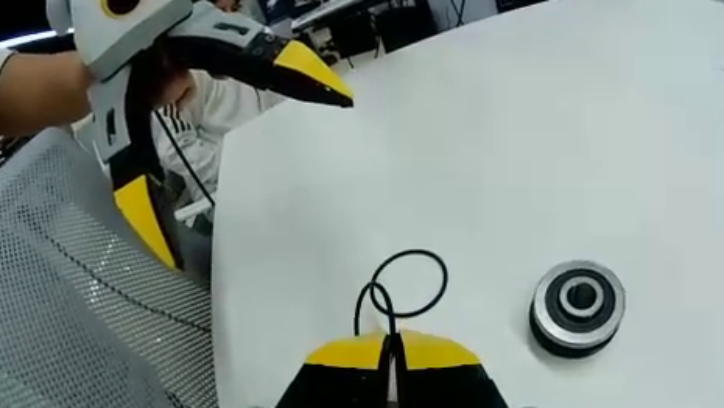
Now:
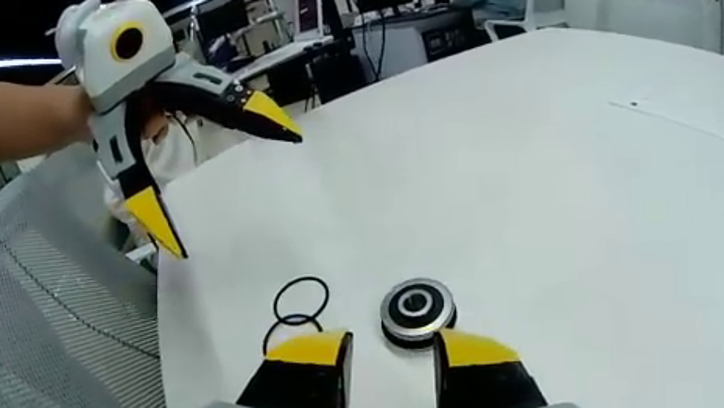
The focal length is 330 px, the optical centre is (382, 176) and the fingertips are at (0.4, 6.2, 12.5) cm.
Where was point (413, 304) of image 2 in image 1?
[578, 297]
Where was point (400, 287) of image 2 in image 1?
[560, 271]
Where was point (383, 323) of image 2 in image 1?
[536, 319]
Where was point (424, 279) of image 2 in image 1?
[586, 264]
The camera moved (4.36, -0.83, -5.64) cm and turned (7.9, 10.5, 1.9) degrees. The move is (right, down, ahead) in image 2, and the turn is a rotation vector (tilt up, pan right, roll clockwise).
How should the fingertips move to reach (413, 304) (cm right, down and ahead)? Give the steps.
In image 1: (578, 297)
Lens distortion: too large to triangulate
Estimated depth ≈ 17.2 cm
Right of the camera ≈ 1.7 cm
Down from the camera ≈ 7.0 cm
From the fingertips = (right, down, depth) − fingertips = (1.7, 7.0, 17.2) − (0.4, 6.2, 12.5) = (1.3, 0.8, 4.7) cm
Between the fingers? no
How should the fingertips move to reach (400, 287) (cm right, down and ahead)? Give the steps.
In image 1: (560, 271)
Lens distortion: too large to triangulate
Estimated depth ≈ 18.6 cm
Right of the camera ≈ 1.1 cm
Down from the camera ≈ 6.5 cm
From the fingertips = (right, down, depth) − fingertips = (1.1, 6.5, 18.6) − (0.4, 6.2, 12.5) = (0.7, 0.3, 6.1) cm
Between the fingers? no
